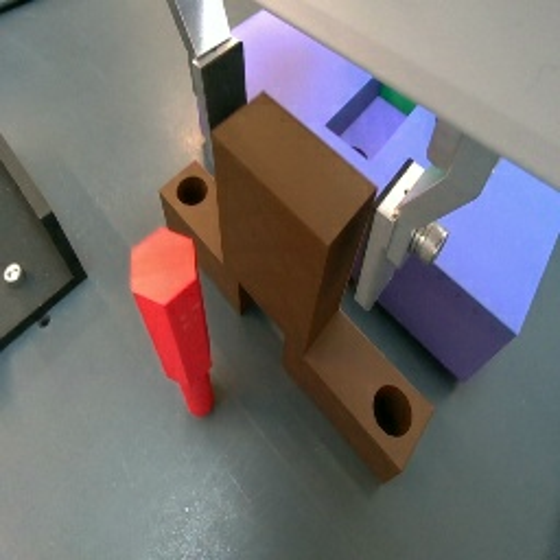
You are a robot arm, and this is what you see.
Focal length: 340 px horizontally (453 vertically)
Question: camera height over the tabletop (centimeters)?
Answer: 19.1 cm.

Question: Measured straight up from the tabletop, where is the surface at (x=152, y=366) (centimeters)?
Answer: 0.0 cm.

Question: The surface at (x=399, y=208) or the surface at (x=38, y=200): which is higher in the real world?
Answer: The surface at (x=399, y=208).

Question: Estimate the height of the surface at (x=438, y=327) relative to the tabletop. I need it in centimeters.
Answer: 2.6 cm.

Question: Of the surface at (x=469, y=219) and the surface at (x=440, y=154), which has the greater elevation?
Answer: The surface at (x=440, y=154).

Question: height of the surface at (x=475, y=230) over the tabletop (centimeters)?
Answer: 5.5 cm.

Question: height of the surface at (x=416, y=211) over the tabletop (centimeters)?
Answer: 11.5 cm.

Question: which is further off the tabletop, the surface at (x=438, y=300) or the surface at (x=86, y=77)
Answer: The surface at (x=438, y=300).

